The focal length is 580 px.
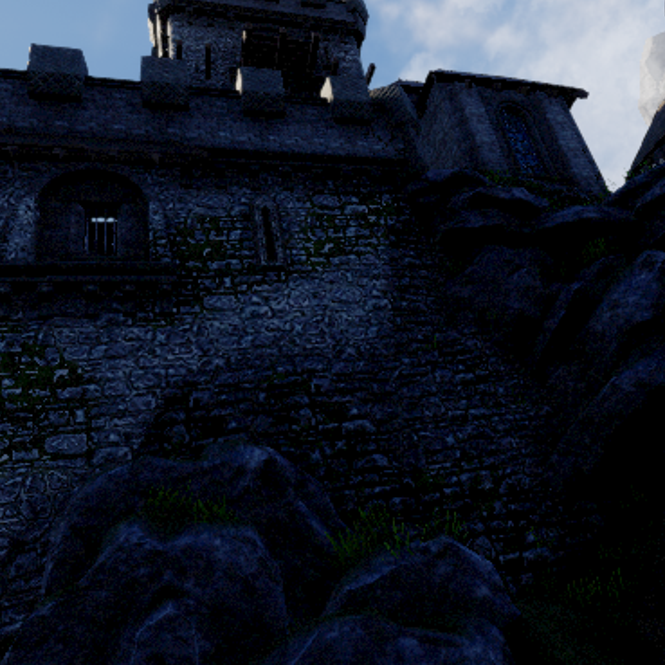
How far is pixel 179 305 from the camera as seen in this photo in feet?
51.7

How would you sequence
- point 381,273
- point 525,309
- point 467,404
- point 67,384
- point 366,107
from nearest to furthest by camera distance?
1. point 67,384
2. point 467,404
3. point 525,309
4. point 381,273
5. point 366,107

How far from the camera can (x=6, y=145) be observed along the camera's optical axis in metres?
15.8

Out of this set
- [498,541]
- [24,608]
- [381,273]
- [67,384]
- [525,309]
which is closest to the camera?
[24,608]

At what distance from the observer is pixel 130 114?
18197mm

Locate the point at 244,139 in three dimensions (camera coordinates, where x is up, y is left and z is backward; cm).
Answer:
(612, 267, -1860)

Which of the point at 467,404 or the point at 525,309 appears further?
the point at 525,309

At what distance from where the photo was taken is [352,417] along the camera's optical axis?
47.3ft

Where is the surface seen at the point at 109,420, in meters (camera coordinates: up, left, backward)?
(-2.01, 5.05, -13.95)

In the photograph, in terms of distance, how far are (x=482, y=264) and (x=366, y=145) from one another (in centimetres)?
591

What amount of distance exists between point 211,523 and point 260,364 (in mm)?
6181

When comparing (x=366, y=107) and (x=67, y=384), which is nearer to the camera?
(x=67, y=384)

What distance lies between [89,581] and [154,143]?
12635mm

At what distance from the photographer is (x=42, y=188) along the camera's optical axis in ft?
54.8

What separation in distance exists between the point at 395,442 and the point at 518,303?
18.3 ft

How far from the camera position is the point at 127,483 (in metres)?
11.0

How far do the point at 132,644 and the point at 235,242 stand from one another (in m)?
11.2

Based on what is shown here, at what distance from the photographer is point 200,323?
15610 millimetres

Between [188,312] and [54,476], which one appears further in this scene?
[188,312]

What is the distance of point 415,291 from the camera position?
17222 mm

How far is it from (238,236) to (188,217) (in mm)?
1527

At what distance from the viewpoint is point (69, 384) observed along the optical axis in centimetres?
1421

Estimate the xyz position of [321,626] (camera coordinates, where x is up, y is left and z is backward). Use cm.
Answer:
(-396, 10, -787)
